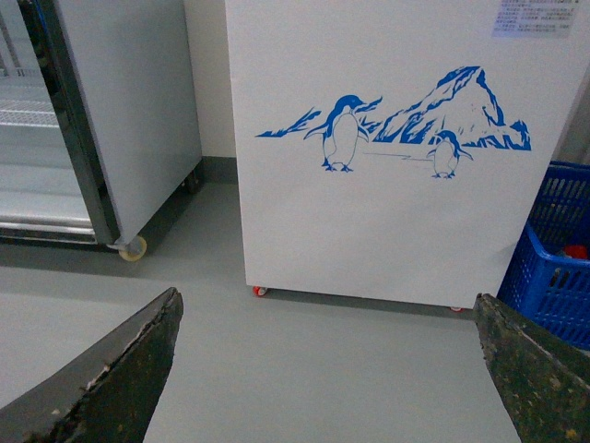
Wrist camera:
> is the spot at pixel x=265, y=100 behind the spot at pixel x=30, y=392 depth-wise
yes
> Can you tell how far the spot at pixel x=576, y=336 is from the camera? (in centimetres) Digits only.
68.6
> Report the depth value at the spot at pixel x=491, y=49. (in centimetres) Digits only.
50.2
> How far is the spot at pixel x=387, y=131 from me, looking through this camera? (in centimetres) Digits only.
57.5
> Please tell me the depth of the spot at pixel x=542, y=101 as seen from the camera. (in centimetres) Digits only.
52.2
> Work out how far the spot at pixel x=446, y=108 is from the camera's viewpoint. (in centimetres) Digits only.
54.5
